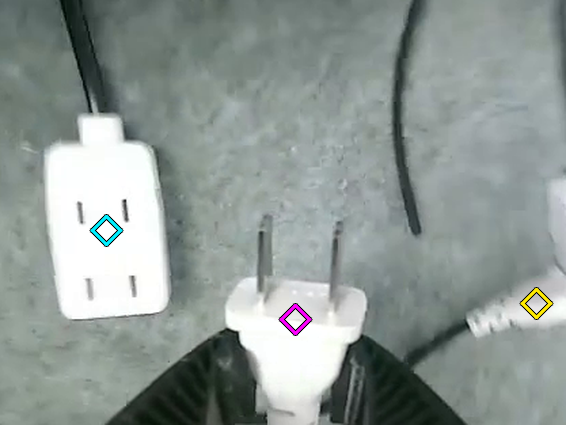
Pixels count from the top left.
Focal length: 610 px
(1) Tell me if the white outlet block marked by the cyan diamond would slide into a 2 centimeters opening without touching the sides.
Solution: No.
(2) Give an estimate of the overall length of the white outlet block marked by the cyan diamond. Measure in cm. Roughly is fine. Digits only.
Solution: 6
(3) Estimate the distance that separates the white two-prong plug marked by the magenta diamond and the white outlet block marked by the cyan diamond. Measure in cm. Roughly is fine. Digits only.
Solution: 7
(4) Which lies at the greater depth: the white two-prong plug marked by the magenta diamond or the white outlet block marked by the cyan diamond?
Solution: white outlet block
